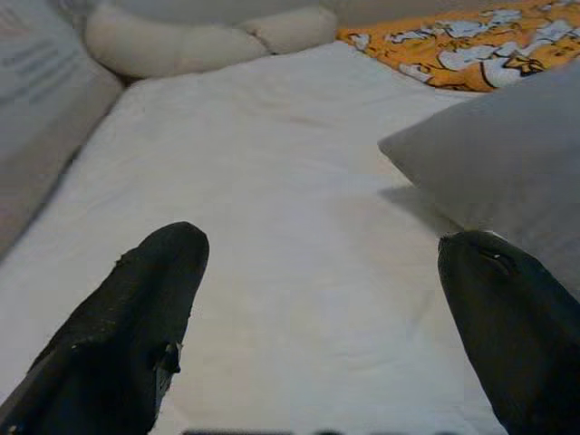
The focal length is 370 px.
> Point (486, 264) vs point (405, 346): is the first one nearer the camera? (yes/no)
yes
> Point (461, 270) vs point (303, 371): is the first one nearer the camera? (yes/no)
yes
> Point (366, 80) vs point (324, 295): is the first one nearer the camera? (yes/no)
no
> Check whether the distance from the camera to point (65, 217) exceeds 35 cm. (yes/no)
yes
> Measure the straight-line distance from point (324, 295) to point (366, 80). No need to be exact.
63 cm
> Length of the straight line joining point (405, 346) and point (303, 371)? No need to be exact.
9 cm
